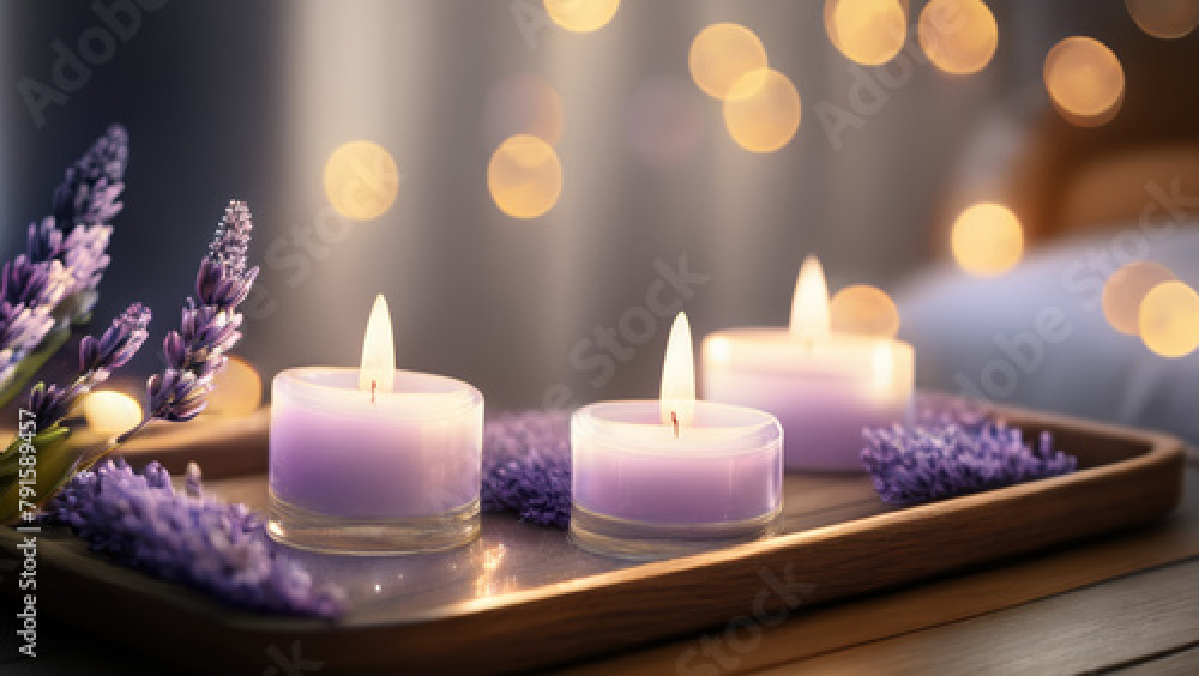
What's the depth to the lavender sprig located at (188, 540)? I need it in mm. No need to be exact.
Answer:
460 mm
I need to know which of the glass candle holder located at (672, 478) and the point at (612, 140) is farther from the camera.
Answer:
the point at (612, 140)
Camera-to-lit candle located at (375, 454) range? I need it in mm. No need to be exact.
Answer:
514 mm
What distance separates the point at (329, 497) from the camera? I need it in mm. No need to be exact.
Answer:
517 mm
